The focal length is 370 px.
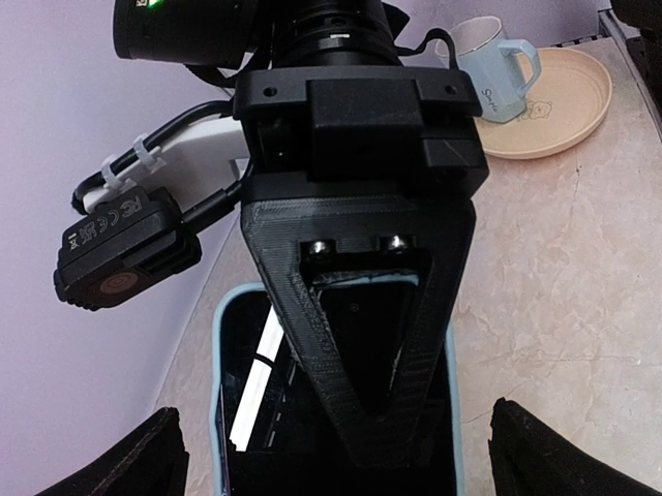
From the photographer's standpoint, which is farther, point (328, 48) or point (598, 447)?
point (598, 447)

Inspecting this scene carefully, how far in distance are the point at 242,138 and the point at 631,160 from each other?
349 mm

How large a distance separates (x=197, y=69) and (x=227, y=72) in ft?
0.048

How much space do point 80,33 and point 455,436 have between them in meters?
0.827

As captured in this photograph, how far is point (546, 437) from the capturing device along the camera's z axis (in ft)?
0.223

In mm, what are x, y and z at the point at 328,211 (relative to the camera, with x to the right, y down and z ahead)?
(-1, -10, 98)

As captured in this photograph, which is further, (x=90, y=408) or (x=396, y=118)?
(x=90, y=408)

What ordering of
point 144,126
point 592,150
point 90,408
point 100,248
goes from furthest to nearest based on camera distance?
point 144,126
point 90,408
point 592,150
point 100,248

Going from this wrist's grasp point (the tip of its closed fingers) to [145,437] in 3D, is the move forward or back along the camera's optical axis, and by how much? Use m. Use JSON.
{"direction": "back", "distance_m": 0.020}

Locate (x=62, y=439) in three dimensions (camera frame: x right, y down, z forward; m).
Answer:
(-0.457, 0.324, 0.440)

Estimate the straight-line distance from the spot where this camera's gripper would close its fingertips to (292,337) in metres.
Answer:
0.030

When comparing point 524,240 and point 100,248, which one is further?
point 524,240

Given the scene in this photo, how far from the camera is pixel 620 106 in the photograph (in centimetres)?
29.1

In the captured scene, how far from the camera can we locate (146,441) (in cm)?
7.4

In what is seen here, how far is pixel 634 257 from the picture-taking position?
0.222 m

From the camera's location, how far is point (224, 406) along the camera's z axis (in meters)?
0.103

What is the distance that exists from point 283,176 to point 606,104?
364 millimetres

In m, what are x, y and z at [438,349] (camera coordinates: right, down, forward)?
(0.029, 0.028, 0.095)

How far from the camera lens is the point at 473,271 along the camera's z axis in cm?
32.2

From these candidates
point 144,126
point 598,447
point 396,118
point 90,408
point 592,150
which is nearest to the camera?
point 396,118

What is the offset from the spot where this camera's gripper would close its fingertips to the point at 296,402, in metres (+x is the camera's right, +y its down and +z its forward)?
(-0.012, -0.005, 0.007)

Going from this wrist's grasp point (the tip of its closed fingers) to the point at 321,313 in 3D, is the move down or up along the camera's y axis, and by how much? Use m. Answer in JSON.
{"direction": "up", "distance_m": 0.034}

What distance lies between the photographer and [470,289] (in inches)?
12.39

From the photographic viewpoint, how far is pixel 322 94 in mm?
81

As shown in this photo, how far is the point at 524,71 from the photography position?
1.113 ft

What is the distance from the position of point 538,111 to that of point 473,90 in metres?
0.366

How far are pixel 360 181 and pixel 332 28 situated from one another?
0.068 meters
